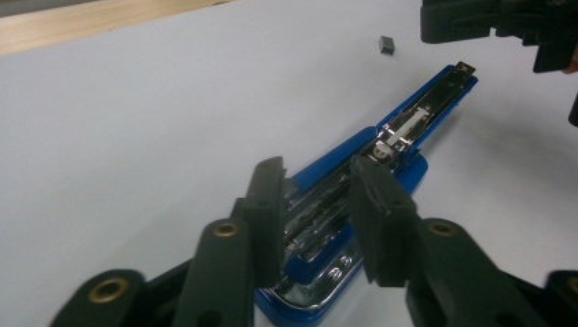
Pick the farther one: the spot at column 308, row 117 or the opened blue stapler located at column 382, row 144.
The farther one is the spot at column 308, row 117.
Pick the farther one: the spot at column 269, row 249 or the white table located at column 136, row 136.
The farther one is the white table located at column 136, row 136.
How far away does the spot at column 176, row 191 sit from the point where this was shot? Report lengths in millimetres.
That's 157 millimetres.
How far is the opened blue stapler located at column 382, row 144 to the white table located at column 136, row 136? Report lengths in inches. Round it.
Just about 6 inches.
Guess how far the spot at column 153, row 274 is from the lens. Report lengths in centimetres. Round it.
Looks like 13 centimetres.
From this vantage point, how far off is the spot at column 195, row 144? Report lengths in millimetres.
The spot at column 195, row 144 sits about 181 millimetres away.
